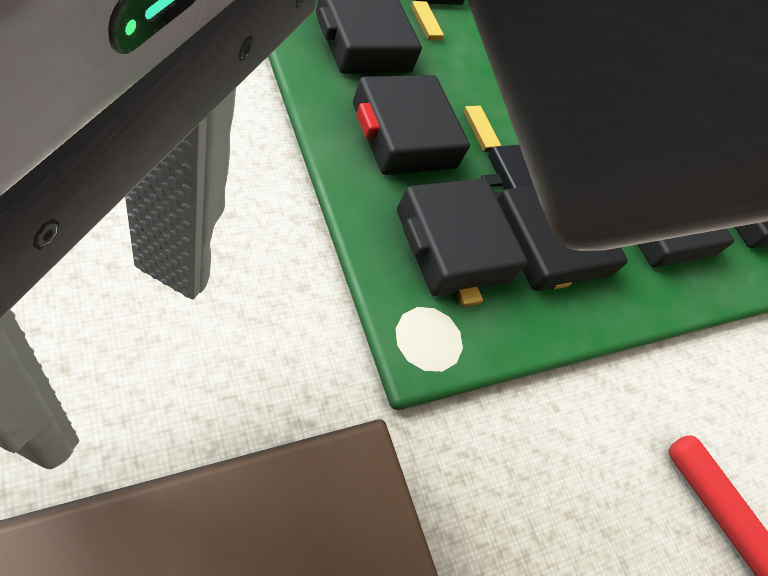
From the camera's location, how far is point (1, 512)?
0.23 meters

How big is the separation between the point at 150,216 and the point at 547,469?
22.0cm

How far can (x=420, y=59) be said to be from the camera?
412 millimetres

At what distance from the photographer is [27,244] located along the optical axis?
3.20 inches

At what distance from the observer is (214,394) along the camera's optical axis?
271 millimetres

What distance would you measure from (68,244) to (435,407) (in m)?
0.23

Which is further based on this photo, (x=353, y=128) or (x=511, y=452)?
(x=353, y=128)

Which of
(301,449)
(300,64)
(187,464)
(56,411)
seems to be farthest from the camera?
(300,64)

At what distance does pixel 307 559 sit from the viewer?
20.1 centimetres

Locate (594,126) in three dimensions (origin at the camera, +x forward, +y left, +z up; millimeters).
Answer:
(31, -11, 8)

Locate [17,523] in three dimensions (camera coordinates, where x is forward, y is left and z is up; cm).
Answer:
(18.5, 11.1, -7.1)

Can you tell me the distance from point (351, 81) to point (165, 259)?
0.745 feet

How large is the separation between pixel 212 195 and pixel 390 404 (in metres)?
0.15

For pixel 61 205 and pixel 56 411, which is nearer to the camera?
pixel 61 205

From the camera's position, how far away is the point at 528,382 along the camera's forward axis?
32.1cm

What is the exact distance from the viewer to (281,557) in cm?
19.9

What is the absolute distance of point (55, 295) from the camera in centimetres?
27.3

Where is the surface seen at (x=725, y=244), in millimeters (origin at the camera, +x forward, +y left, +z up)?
(382, -213, 27)

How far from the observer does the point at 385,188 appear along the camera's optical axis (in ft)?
1.14

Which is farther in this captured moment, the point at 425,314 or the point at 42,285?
the point at 425,314

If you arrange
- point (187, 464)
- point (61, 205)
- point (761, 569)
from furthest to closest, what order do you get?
1. point (761, 569)
2. point (187, 464)
3. point (61, 205)

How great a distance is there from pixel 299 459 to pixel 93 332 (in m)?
0.12

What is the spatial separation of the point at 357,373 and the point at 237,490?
101mm
